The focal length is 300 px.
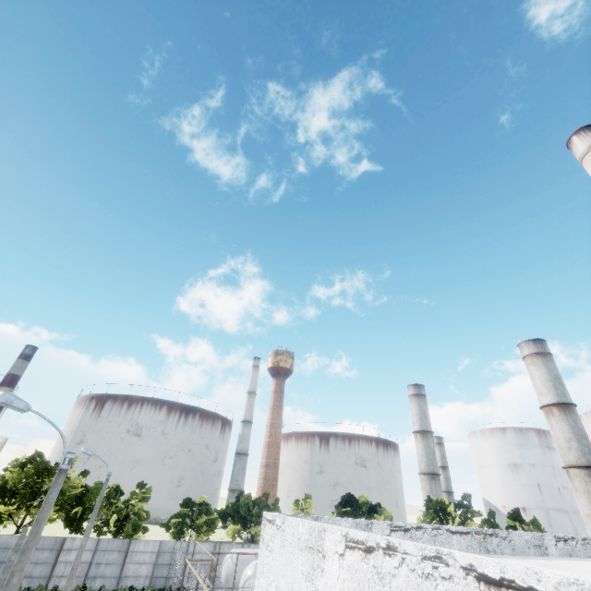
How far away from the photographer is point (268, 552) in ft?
23.7

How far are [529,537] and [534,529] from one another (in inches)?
672

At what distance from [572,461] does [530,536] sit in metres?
63.3

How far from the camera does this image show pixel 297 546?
241 inches

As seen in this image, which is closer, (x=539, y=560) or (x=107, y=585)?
(x=539, y=560)

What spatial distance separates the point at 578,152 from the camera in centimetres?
2219

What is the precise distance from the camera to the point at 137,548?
98.1 ft

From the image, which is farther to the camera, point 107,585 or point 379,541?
point 107,585

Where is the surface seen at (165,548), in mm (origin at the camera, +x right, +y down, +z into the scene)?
(-13529, 26335, 30812)

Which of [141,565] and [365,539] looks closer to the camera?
[365,539]

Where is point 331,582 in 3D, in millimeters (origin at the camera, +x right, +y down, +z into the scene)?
(591, 4764, 4910)

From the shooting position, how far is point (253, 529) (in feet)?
121

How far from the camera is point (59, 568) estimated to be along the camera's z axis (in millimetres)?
27188

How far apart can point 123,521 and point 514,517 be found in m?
38.6

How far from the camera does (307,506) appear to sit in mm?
39812

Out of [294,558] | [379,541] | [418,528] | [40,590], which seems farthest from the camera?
[40,590]

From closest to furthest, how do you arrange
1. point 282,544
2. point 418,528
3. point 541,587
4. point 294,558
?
point 541,587
point 294,558
point 282,544
point 418,528

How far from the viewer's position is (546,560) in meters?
10.0

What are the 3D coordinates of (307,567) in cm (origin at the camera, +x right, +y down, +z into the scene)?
(24, 515, 560)

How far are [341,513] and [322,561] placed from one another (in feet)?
124

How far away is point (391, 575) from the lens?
154 inches

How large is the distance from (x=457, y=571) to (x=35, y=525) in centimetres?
1016

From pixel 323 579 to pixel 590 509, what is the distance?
242ft
